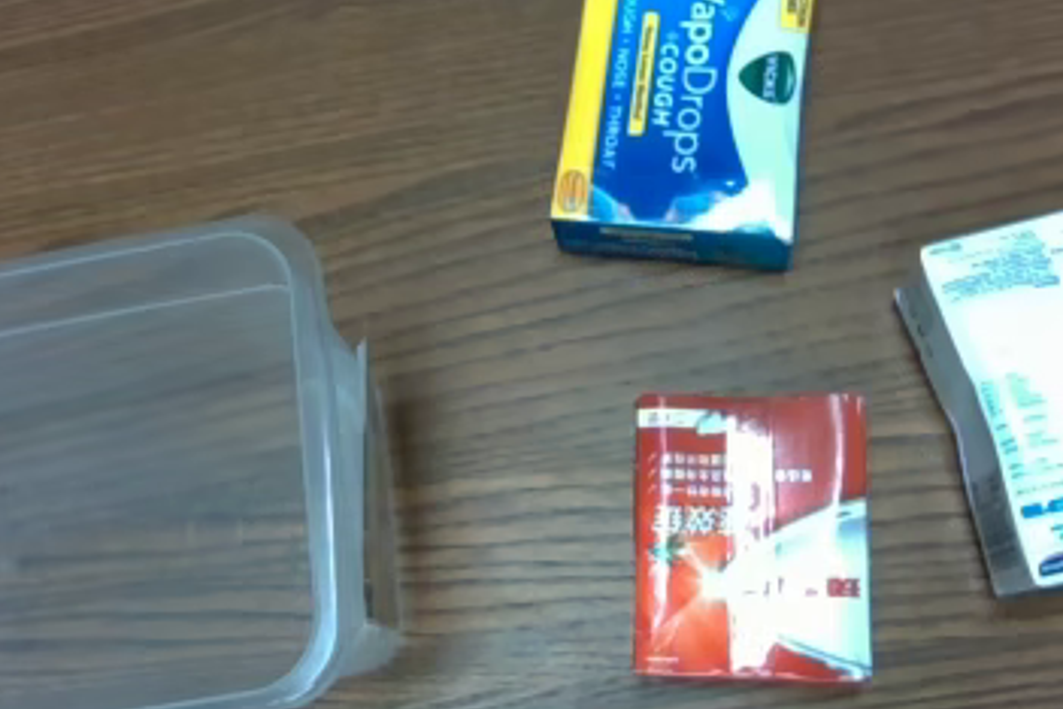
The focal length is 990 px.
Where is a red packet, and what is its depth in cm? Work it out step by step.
Location: (752, 462)
Opposite edges: (752, 398), (752, 677)
Size in pixels = 677 - 398 = 279 px
True size ≈ 8.5 cm
Depth = focal length * true size / size in pixels = 990 * 8.5 / 279 = 30.2 cm
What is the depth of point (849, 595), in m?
0.288
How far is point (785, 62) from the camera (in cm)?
33.0
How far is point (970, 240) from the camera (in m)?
0.299
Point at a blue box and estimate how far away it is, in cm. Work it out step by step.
Location: (676, 174)
Opposite edges: (575, 86), (801, 107)
Size in pixels = sqrt((801 - 575)^2 + (107 - 86)^2) = 227 px
True size ≈ 7.7 cm
Depth = focal length * true size / size in pixels = 990 * 7.7 / 227 = 33.6 cm
